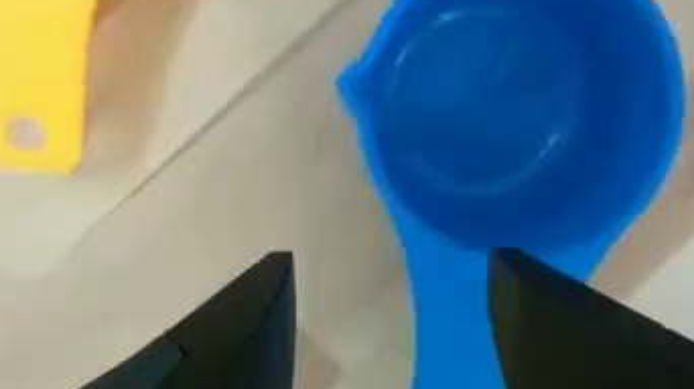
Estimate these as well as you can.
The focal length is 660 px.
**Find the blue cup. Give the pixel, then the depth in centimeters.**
(524, 98), 20.4cm

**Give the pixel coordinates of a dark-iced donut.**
no dark-iced donut in view

